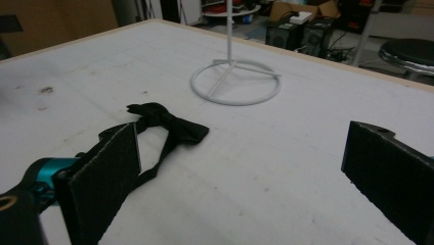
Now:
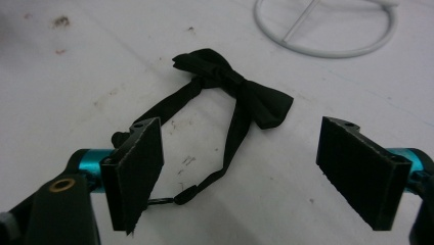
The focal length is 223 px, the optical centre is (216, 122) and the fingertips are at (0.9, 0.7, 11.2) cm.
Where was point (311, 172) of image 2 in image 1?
[217, 171]
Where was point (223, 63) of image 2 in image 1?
[162, 109]
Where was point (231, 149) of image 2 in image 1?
[161, 158]
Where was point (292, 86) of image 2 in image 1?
[210, 122]
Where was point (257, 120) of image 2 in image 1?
[181, 141]
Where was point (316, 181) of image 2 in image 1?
[220, 176]
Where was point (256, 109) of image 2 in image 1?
[181, 134]
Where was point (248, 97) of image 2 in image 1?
[176, 127]
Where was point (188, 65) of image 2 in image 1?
[138, 110]
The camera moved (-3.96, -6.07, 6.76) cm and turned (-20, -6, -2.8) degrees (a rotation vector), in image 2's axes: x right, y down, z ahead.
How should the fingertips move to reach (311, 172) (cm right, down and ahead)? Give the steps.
Same point in image 1: (217, 171)
Lens distortion: small
Without the rotation = (217, 171) rotated by (20, 6, 2.8) degrees = (240, 93)
Shift in y = 93 - 172 = -79 px
Pixels from centre = 93 - 122 = -29 px
Depth = (focal length * move down - pixels from centre * move ahead) / shift = (223 * (-6.07) - (-29) * 6.76) / (-79) = (-1353.61 - (-196.04)) / (-79) = -1157.57 / (-79) = 14.7 cm
Right of the camera = (x - centre x) * depth / focal length = (311 - 216) * 14.7 / 223 = 6.3 cm
Down from the camera = (y - centre y) * depth / focal length = (172 - 122) * 14.7 / 223 = 3.3 cm
From the fingertips = (right, down, depth) - fingertips = (6.3, 3.3, 14.7) - (0.9, 0.7, 11.2) = (5.4, 2.6, 3.5) cm
Between the fingers? no
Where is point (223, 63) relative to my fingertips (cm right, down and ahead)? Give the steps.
Same point in image 1: (162, 109)
Lens distortion: small
Without the rotation = (162, 109) rotated by (20, 6, 2.8) degrees = (186, 25)
Shift in y = 25 - 63 = -38 px
Pixels from centre = 25 - 122 = -97 px
Depth = (focal length * move down - pixels from centre * move ahead) / shift = (223 * (-6.07) - (-97) * 6.76) / (-38) = (-1353.61 - (-655.72)) / (-38) = -697.89 / (-38) = 18.4 cm
Right of the camera = (x - centre x) * depth / focal length = (223 - 216) * 18.4 / 223 = 0.6 cm
Down from the camera = (y - centre y) * depth / focal length = (63 - 122) * 18.4 / 223 = -4.9 cm
From the fingertips = (right, down, depth) - fingertips = (0.6, -4.9, 18.4) - (0.9, 0.7, 11.2) = (-0.3, -5.6, 7.2) cm
Between the fingers? no
